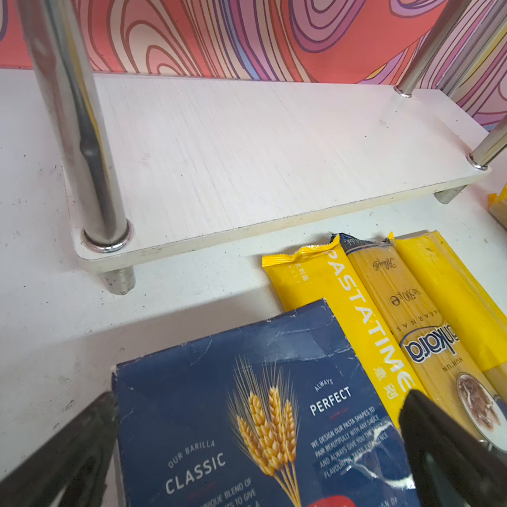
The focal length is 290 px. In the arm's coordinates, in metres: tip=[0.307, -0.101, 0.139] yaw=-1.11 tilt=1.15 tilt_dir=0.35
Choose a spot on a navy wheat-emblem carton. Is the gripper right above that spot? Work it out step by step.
Navy wheat-emblem carton: at (254, 418)
Going straight down, the gripper lands at: (226, 438)
Error right in the picture: about 0.014 m
Error up in the picture: about 0.010 m
Picture right, in the arm's axes = (cos(yaw), sin(yaw)) = (cos(-1.11), sin(-1.11)) = (0.445, -0.896)
Picture up, in the arm's axes = (-sin(yaw), cos(yaw)) = (0.896, 0.445)
Move = error right * picture right + error up * picture up = 0.014 * (0.445, -0.896) + 0.010 * (0.896, 0.445) = (0.015, -0.008) m
New position = tip + move = (0.307, -0.101) + (0.015, -0.008) = (0.322, -0.109) m
Length of the move = sqrt(0.015^2 + (-0.008)^2) = 0.017 m
Lined up (within 0.02 m)? 0.017 < 0.02, so yes
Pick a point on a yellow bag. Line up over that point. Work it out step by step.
Yellow bag: at (310, 275)
Going straight down, the gripper lands at: (226, 438)
Error right in the picture: about 0.075 m
Error up in the picture: about 0.124 m
Picture right, in the arm's axes = (cos(yaw), sin(yaw)) = (cos(-1.11), sin(-1.11)) = (0.445, -0.896)
Picture up, in the arm's axes = (-sin(yaw), cos(yaw)) = (0.896, 0.445)
Move = error right * picture right + error up * picture up = 0.075 * (0.445, -0.896) + 0.124 * (0.896, 0.445) = (0.144, -0.012) m
New position = tip + move = (0.307, -0.101) + (0.144, -0.012) = (0.451, -0.113) m
Length of the move = sqrt(0.144^2 + (-0.012)^2) = 0.144 m
Already lined up (within 0.02 m)? 0.144 >= 0.02, so no
